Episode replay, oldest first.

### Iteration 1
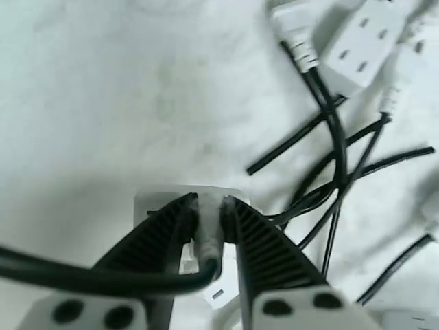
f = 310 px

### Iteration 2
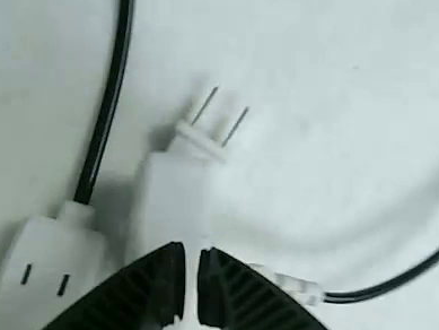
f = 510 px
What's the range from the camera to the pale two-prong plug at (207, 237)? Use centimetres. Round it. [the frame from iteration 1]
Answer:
12 centimeters

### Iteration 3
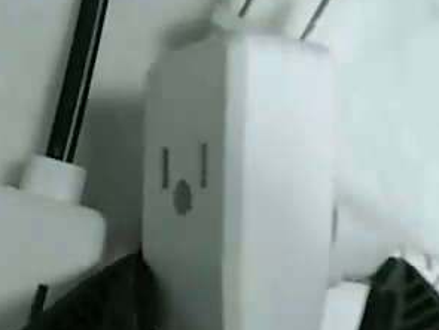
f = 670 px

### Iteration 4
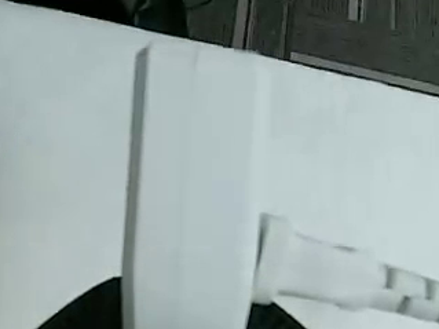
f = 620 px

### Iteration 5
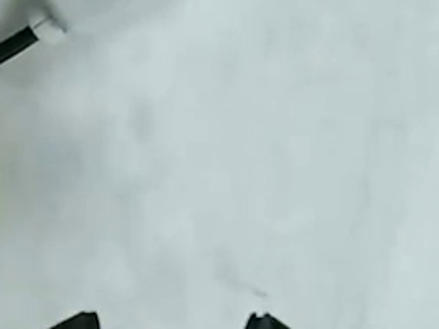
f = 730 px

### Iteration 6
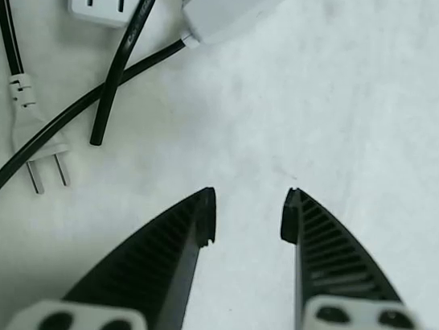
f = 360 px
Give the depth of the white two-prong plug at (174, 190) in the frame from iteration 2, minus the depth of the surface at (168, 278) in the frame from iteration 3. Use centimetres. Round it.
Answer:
4 centimeters
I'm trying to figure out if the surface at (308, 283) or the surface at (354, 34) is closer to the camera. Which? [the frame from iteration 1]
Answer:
The surface at (308, 283)
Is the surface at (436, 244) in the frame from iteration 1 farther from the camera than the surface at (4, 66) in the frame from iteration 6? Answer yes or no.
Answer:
Yes
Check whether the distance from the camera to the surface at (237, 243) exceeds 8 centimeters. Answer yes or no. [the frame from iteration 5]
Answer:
Yes
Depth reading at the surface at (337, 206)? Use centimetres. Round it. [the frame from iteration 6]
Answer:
19 centimeters
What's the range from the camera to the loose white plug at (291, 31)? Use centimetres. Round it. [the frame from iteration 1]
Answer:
18 centimeters
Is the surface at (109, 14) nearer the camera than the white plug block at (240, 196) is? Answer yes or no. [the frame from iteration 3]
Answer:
No
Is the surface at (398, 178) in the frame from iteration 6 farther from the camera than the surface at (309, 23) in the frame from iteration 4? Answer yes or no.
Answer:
No
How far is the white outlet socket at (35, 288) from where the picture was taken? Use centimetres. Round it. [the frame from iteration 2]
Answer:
17 centimeters
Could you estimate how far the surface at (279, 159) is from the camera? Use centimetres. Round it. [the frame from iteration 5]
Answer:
18 centimeters
